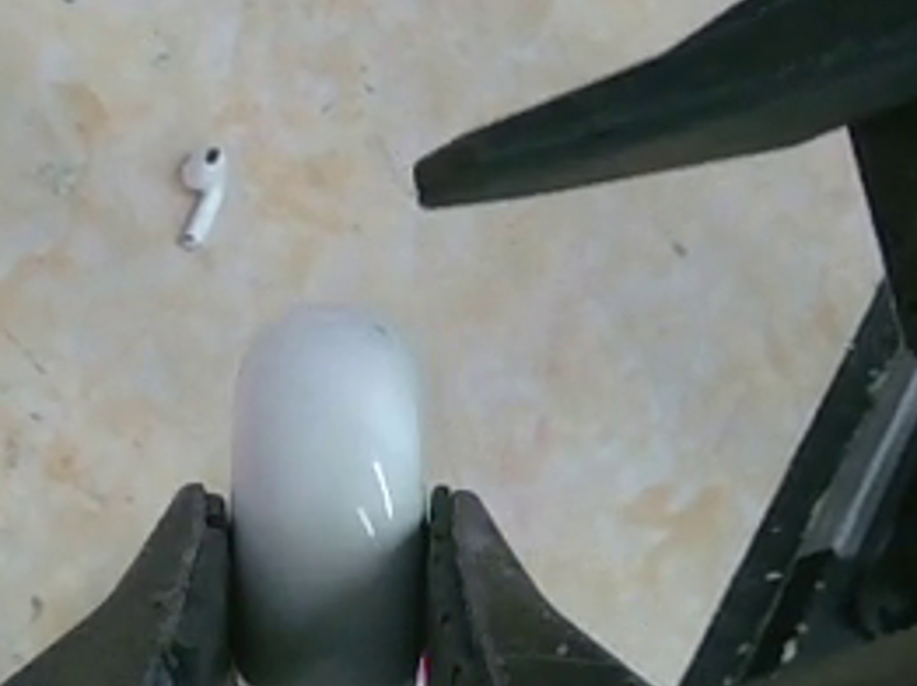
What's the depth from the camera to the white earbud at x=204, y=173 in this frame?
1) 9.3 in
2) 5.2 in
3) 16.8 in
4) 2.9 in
3

